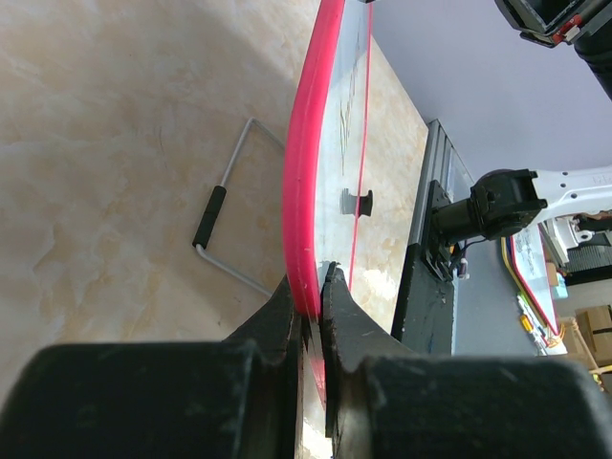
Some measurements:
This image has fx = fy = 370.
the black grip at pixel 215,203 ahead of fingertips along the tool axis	4 in.
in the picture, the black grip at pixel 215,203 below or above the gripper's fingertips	Above.
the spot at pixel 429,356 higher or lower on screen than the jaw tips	Lower.
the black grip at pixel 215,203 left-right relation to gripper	Left.
